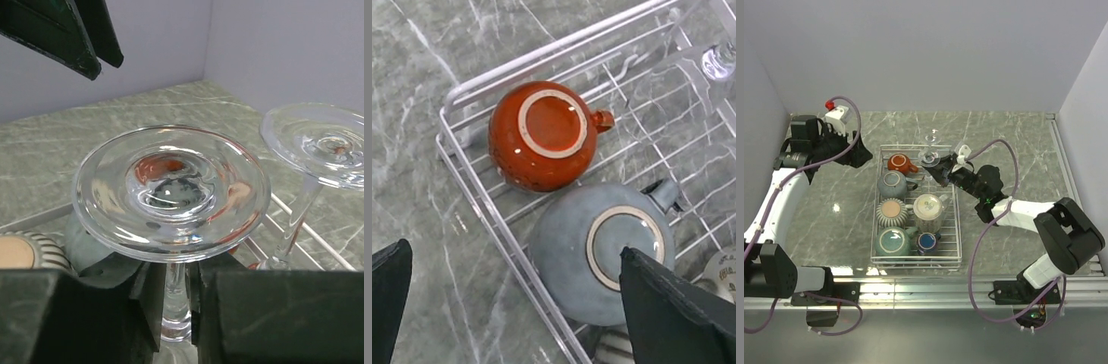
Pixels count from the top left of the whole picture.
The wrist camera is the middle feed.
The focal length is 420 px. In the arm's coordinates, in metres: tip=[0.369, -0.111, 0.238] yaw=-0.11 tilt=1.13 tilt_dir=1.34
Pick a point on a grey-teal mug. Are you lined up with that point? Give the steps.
Grey-teal mug: pixel (603, 251)
Spot straight below the gripper: (463, 282)
Gap right in the picture ≈ 0.073 m
Gap up in the picture ≈ 0.014 m
Picture right, in the arm's axes = (cos(yaw), sin(yaw)) = (cos(-0.11), sin(-0.11)) = (0.994, -0.110)
Picture up, in the arm's axes = (-sin(yaw), cos(yaw)) = (0.110, 0.994)
Move = gap right × picture right + gap up × picture up = 0.073 × (0.994, -0.110) + 0.014 × (0.110, 0.994) = (0.074, 0.006) m
Goal = tip + move = (0.369, -0.111) + (0.074, 0.006) = (0.443, -0.105) m
Length of the move = √(0.074² + 0.006²) = 0.074 m
Lined up (within 0.02 m)? 0.074 ≥ 0.02, so no
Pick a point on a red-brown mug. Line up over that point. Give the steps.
Red-brown mug: pixel (544, 137)
Spot straight below the gripper: (463, 282)
Gap right in the picture ≈ 0.042 m
Gap up in the picture ≈ 0.095 m
Picture right, in the arm's axes = (cos(yaw), sin(yaw)) = (cos(-0.11), sin(-0.11)) = (0.994, -0.110)
Picture up, in the arm's axes = (-sin(yaw), cos(yaw)) = (0.110, 0.994)
Move = gap right × picture right + gap up × picture up = 0.042 × (0.994, -0.110) + 0.095 × (0.110, 0.994) = (0.052, 0.090) m
Goal = tip + move = (0.369, -0.111) + (0.052, 0.090) = (0.421, -0.021) m
Length of the move = √(0.052² + 0.090²) = 0.104 m
Lined up before moving (within 0.02 m)? 0.104 ≥ 0.02, so no
